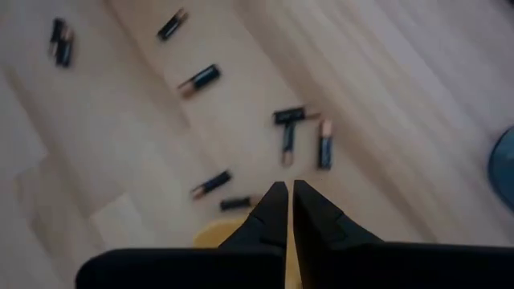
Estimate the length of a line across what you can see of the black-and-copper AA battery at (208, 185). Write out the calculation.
Real size ≈ 4.5 cm
Edge pixels: (192, 196), (230, 173)
Apparent size = √((230 - 192)² + (196 - 173)²) = 44 px
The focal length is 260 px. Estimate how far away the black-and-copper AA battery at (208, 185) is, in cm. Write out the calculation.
Distance from the camera = focal length · real size / apparent size = 260 · 4.5 / 44 = 26.6 cm
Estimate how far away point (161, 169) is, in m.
0.27
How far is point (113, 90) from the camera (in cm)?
28.1
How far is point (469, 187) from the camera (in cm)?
26.3
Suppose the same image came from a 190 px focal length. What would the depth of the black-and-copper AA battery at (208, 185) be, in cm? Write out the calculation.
Distance from the camera = focal length · real size / apparent size = 190 · 4.5 / 44 = 19.4 cm
